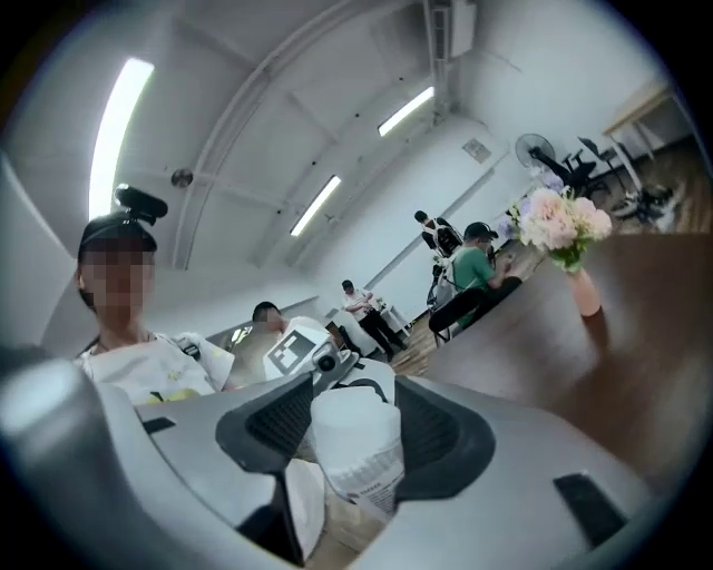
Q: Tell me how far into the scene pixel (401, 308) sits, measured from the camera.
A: roughly 142.8 in
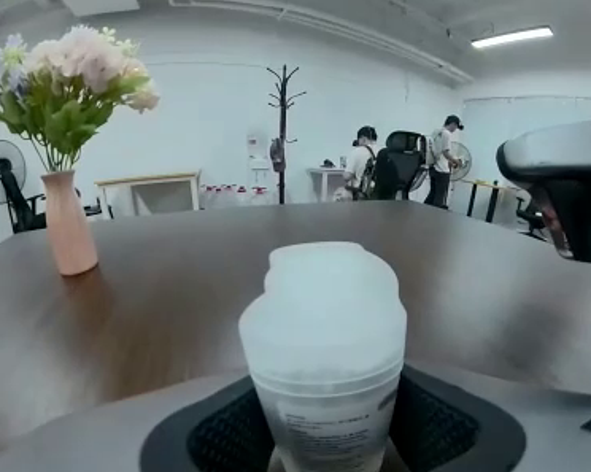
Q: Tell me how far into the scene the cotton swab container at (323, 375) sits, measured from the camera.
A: roughly 2.6 in
